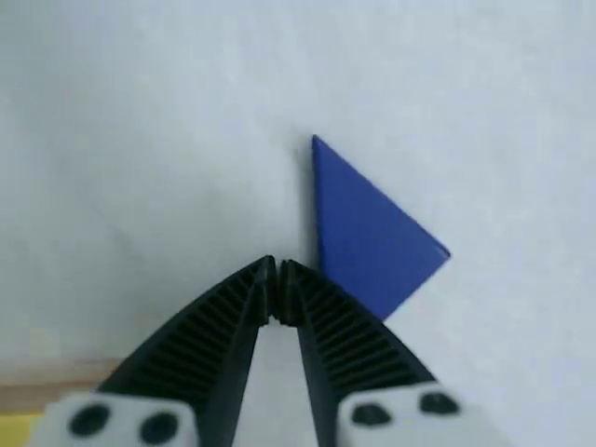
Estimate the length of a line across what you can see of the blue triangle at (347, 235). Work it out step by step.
True size ≈ 2.9 cm
Edges: (320, 267), (383, 194)
Size in the image = √((383 − 320)² + (267 − 194)²) = 96 px
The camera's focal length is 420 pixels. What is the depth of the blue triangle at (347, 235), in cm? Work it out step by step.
Distance from the camera = focal length × true size ÷ size in the image = 420 × 2.9 ÷ 96 = 12.7 cm
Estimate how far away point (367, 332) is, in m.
0.098
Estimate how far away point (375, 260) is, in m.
0.129
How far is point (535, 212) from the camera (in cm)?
12.7
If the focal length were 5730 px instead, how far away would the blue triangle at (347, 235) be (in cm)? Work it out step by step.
Distance from the camera = focal length × true size ÷ size in the image = 5730 × 2.9 ÷ 96 = 173.1 cm
